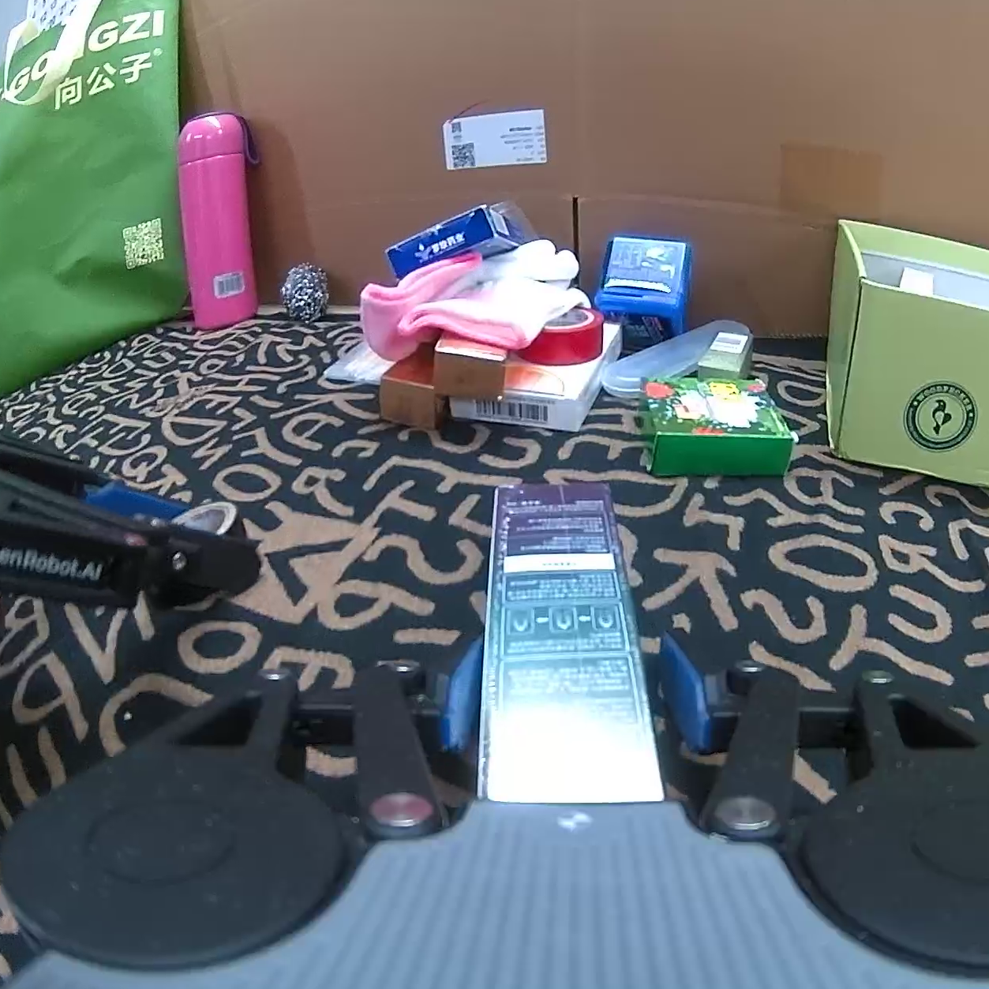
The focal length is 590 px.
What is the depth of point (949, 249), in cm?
29.4
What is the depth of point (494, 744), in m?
0.096
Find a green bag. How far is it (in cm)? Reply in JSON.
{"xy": [95, 252], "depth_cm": 37.6}
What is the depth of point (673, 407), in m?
0.254
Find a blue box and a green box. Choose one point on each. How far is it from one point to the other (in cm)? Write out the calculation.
Blue box: at (642, 294), depth ≈ 33.3 cm
Green box: at (704, 426), depth ≈ 24.0 cm
Gap across the image ≈ 9.2 cm
Depth gap = 33.3 - 24.0 = 9.3 cm
Straight-line distance = √(gap across the image² + depth gap²) = √(9.2² + 9.3²) = 13.1 cm
